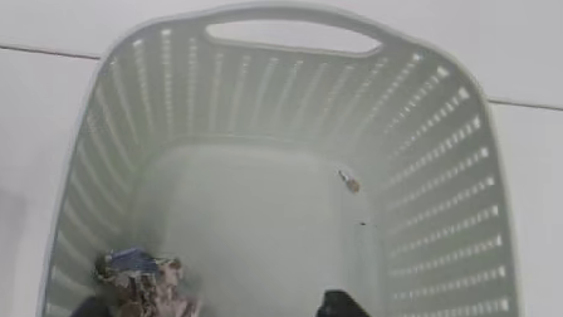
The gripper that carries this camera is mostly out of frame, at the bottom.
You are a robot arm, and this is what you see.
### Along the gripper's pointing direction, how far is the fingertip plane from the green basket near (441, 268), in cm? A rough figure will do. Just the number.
11

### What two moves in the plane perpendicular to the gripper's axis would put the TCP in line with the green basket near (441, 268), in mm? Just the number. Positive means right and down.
(96, 65)

